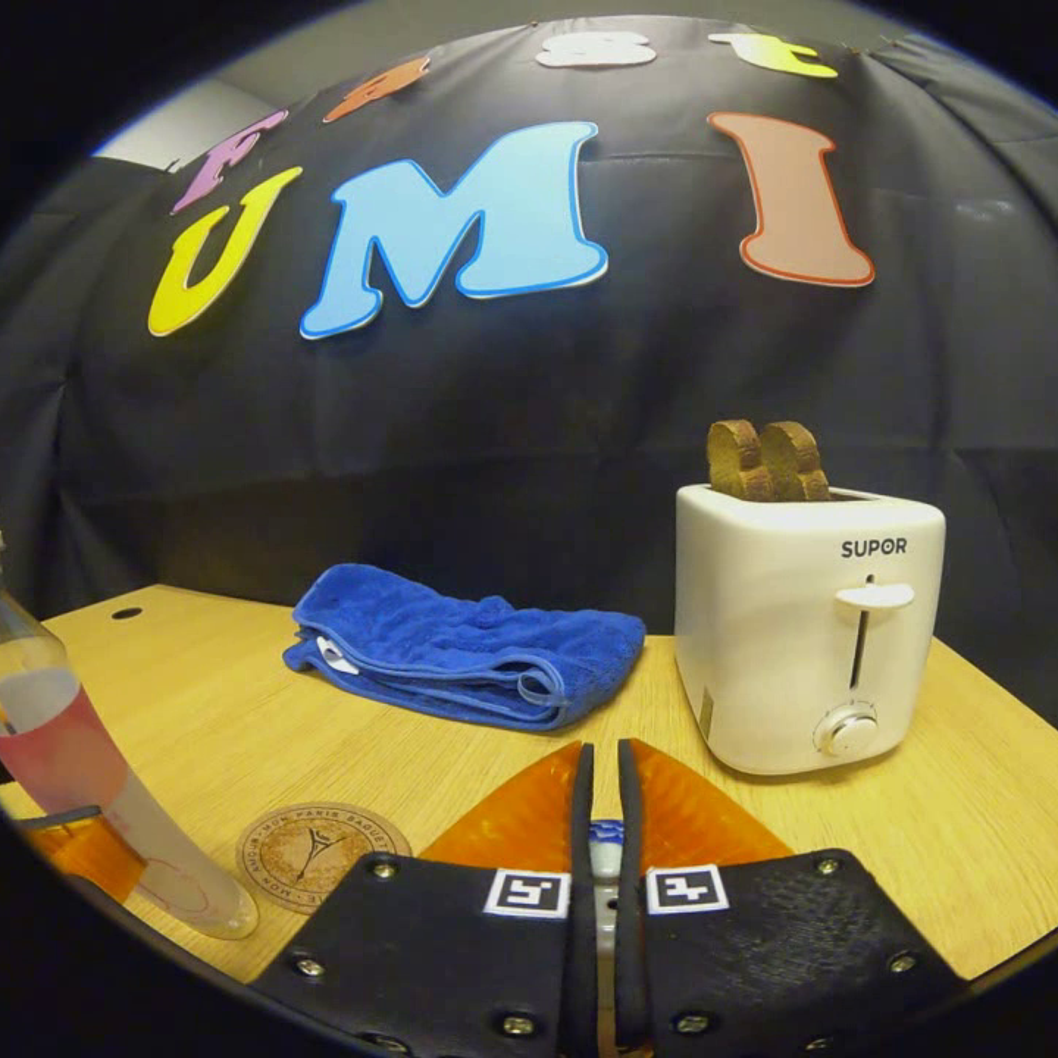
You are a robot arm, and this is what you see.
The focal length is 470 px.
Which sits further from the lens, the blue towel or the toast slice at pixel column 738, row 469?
the blue towel

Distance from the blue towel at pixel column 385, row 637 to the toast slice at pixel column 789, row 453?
34.9cm

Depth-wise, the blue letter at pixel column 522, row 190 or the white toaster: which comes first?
the white toaster

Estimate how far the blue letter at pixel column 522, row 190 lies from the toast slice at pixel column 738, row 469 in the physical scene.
40.5cm

